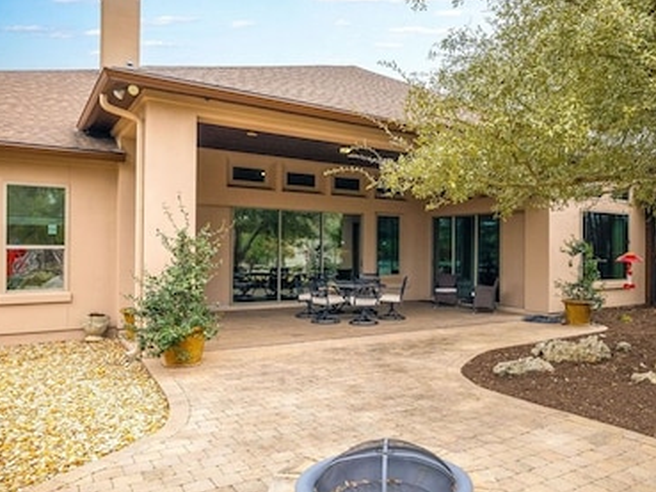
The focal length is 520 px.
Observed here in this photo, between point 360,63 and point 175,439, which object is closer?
point 175,439

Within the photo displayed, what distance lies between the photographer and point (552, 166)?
16.7 feet

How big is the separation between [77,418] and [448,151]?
421 cm

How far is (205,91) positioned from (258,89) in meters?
1.16

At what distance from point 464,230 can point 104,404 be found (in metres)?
9.32

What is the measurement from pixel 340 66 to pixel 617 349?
34.9 feet

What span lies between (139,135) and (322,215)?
5.84 m

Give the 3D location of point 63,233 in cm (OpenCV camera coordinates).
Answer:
(-425, -20, 921)

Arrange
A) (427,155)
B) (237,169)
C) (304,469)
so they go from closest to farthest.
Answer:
(304,469), (427,155), (237,169)

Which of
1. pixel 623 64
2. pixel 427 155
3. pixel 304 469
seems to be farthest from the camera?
pixel 427 155

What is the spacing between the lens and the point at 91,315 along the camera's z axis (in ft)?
30.5

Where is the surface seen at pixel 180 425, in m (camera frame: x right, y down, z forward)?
(-1.22, 1.54, 4.65)

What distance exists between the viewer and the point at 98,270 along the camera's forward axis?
941 centimetres

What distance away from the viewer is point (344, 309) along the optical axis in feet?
37.1

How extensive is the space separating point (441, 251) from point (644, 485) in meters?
10.5

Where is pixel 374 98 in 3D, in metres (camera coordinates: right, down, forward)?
(0.99, -3.00, 10.45)

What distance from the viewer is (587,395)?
5.00m

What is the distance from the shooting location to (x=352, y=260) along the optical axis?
42.9 ft

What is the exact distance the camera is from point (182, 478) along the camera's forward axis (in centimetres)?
361

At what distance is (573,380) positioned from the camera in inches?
216

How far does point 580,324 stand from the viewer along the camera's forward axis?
367 inches

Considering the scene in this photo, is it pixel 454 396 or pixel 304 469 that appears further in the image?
pixel 454 396

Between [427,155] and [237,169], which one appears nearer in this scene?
[427,155]
